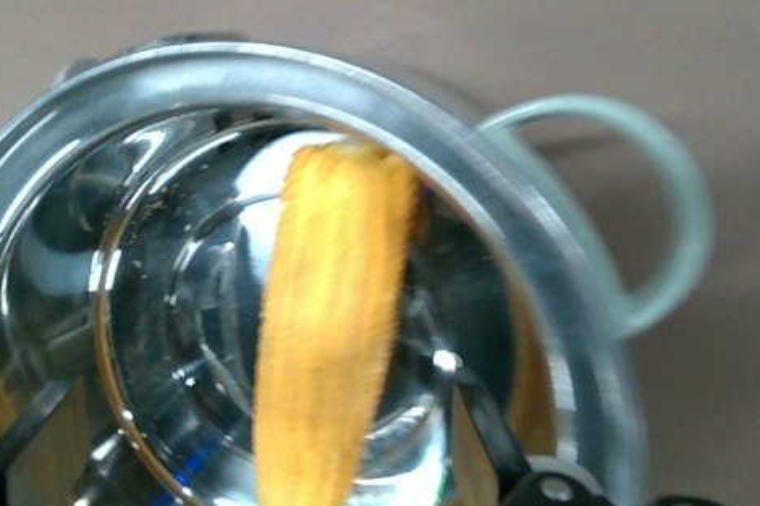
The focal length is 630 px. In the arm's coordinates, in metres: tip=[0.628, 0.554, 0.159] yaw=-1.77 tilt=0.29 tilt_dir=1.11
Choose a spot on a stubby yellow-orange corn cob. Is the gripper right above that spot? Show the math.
Stubby yellow-orange corn cob: at (329, 330)
Where the gripper would land: (328, 334)
Offset right in the picture ≈ 0.000 m
Offset up in the picture ≈ 0.001 m
Picture right, in the arm's axes = (cos(yaw), sin(yaw)) = (cos(-1.77), sin(-1.77)) = (-0.198, -0.980)
Picture up, in the arm's axes = (-sin(yaw), cos(yaw)) = (0.980, -0.198)
Move = offset right × picture right + offset up × picture up = 0.000 × (-0.198, -0.980) + 0.001 × (0.980, -0.198) = (0.001, 0.000) m
Goal = tip + move = (0.628, 0.554) + (0.001, 0.000) = (0.629, 0.554) m
Length of the move = √(0.001² + 0.000²) = 0.001 m
Lined up (within 0.02 m)? 0.001 < 0.02, so yes
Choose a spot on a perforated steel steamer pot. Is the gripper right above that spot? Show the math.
Perforated steel steamer pot: at (97, 248)
Where the gripper would land: (328, 334)
Offset right in the picture ≈ -0.114 m
Offset up in the picture ≈ 0.021 m
Picture right, in the arm's axes = (cos(yaw), sin(yaw)) = (cos(-1.77), sin(-1.77)) = (-0.198, -0.980)
Picture up, in the arm's axes = (-sin(yaw), cos(yaw)) = (0.980, -0.198)
Move = offset right × picture right + offset up × picture up = -0.114 × (-0.198, -0.980) + 0.021 × (0.980, -0.198) = (0.043, 0.108) m
Goal = tip + move = (0.628, 0.554) + (0.043, 0.108) = (0.671, 0.662) m
Length of the move = √(0.043² + 0.108²) = 0.116 m
Lined up (within 0.02 m)? 0.116 ≥ 0.02, so no
